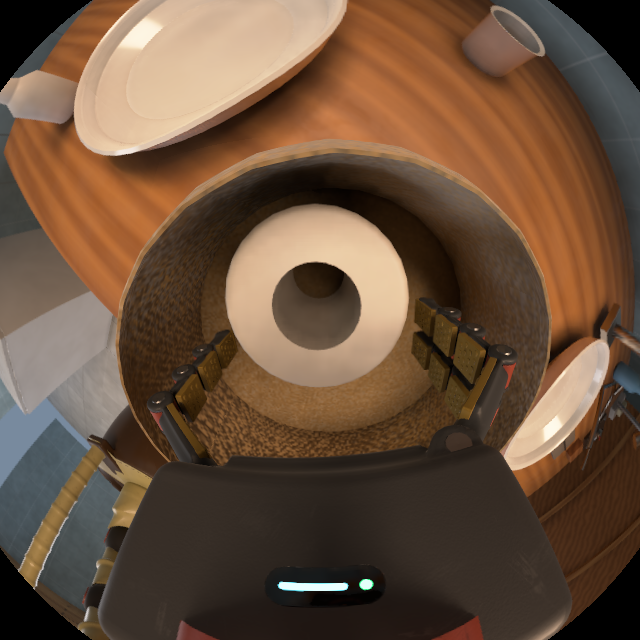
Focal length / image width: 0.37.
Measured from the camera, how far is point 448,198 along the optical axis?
104 millimetres

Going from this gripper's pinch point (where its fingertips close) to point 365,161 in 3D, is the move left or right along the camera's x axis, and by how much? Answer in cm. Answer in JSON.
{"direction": "right", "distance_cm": 1.9}

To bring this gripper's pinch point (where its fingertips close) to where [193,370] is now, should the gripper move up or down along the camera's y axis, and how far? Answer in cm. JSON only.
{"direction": "down", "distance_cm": 1.8}

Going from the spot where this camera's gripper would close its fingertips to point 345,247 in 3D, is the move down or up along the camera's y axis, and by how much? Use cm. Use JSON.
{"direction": "up", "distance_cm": 4.4}

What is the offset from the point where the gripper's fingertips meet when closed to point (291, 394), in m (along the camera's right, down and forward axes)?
(-0.035, 0.075, 0.091)

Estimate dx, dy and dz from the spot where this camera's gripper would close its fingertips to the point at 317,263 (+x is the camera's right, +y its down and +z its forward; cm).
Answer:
(-0.5, -5.9, 3.5)

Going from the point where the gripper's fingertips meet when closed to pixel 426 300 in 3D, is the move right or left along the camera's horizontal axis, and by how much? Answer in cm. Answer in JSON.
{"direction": "right", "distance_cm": 6.9}

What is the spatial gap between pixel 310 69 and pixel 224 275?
0.729 ft

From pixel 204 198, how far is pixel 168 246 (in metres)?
0.04

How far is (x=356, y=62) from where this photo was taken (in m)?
0.13

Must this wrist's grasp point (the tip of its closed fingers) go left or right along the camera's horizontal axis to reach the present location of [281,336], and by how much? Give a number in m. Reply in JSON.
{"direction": "left", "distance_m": 0.024}

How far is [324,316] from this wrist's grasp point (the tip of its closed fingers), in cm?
1.3

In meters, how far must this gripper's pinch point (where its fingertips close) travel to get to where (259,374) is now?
0.12

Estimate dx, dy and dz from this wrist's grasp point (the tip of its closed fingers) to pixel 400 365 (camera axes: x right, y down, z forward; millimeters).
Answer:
(85, 40, 76)

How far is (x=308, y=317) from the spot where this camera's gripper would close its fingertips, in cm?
1.6

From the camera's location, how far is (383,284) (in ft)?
0.37

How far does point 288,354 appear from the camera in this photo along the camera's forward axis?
13.0 cm

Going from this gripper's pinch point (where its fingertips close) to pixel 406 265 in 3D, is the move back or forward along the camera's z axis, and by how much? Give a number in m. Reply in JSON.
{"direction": "forward", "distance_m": 0.035}

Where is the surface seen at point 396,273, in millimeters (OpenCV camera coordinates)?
(38, -23, 112)

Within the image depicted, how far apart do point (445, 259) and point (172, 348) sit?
0.841 ft
